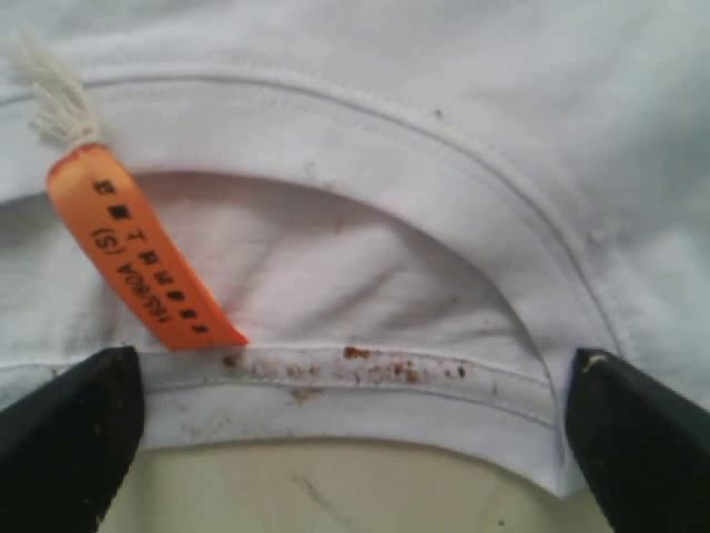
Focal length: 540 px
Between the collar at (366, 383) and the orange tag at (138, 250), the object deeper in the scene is the collar.
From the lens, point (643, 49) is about 106 mm away.
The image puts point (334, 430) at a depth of 126 mm.
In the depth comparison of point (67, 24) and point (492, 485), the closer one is point (67, 24).
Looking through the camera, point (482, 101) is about 108 mm away.
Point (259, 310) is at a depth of 117 mm.
